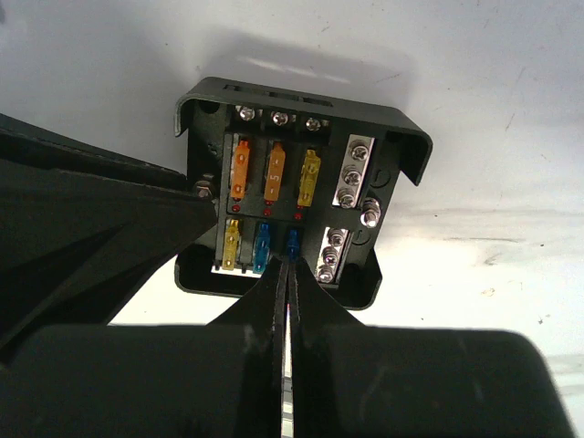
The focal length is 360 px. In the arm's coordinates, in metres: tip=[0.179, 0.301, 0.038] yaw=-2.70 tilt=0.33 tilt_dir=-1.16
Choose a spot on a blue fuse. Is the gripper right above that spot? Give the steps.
Blue fuse: pixel (262, 241)
Where the gripper would land: (281, 252)
Error right in the image: about -0.008 m
Error up in the image: about 0.008 m
Image right, in the arm's axes = (cos(yaw), sin(yaw)) = (cos(-2.70), sin(-2.70)) = (-0.904, -0.427)
Image up, in the arm's axes = (-sin(yaw), cos(yaw)) = (0.427, -0.904)
Move = error right * image right + error up * image up = -0.008 * (-0.904, -0.427) + 0.008 * (0.427, -0.904) = (0.011, -0.004) m
New position = tip + move = (0.179, 0.301) + (0.011, -0.004) = (0.190, 0.297) m
Length of the move = sqrt(0.011^2 + (-0.004)^2) = 0.012 m
Lined up (within 0.02 m)? 0.012 < 0.02, so yes
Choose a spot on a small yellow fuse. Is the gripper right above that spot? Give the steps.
Small yellow fuse: pixel (311, 166)
Where the gripper would land: (281, 252)
Error right in the image: about 0.012 m
Error up in the image: about 0.042 m
Image right, in the arm's axes = (cos(yaw), sin(yaw)) = (cos(-2.70), sin(-2.70)) = (-0.904, -0.427)
Image up, in the arm's axes = (-sin(yaw), cos(yaw)) = (0.427, -0.904)
Move = error right * image right + error up * image up = 0.012 * (-0.904, -0.427) + 0.042 * (0.427, -0.904) = (0.007, -0.043) m
New position = tip + move = (0.179, 0.301) + (0.007, -0.043) = (0.186, 0.258) m
Length of the move = sqrt(0.007^2 + (-0.043)^2) = 0.044 m
Lined up (within 0.02 m)? 0.044 >= 0.02, so no
